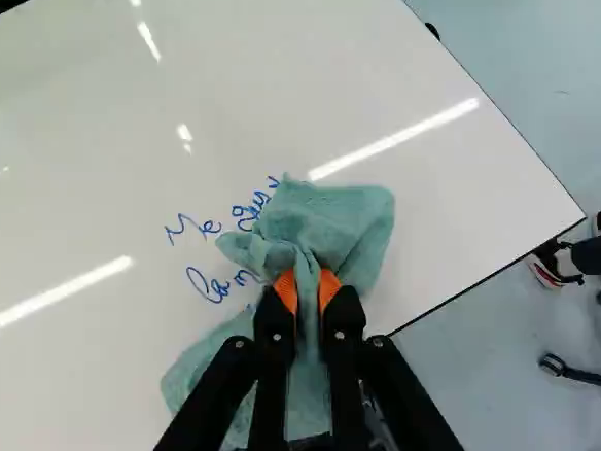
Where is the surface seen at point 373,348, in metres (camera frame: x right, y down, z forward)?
(0.035, 0.060, 0.116)

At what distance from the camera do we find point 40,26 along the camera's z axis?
0.32 metres

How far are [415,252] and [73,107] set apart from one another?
0.39 m

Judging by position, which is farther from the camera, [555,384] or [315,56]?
[555,384]

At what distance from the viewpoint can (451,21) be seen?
4.442 feet

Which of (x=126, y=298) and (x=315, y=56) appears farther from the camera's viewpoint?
(x=315, y=56)

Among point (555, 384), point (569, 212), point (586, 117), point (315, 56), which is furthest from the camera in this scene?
point (586, 117)

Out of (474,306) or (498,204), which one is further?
(474,306)

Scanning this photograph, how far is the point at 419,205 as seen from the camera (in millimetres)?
227

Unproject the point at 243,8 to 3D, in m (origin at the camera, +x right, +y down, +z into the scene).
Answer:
(-0.070, -0.265, 0.313)

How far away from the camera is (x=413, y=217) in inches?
8.81

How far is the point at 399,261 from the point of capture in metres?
0.21

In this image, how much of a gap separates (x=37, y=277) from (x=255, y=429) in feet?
0.85

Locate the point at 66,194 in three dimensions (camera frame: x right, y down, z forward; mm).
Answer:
(-229, -31, 245)

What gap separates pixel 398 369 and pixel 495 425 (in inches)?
44.55

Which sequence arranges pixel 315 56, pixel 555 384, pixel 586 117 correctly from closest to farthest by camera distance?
1. pixel 315 56
2. pixel 555 384
3. pixel 586 117

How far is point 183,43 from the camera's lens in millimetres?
299

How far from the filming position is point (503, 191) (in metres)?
0.23

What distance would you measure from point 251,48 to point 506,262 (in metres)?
0.34

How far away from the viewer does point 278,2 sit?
315mm

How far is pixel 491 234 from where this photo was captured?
0.710ft

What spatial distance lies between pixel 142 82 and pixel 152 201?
0.15 meters

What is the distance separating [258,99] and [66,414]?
1.079ft
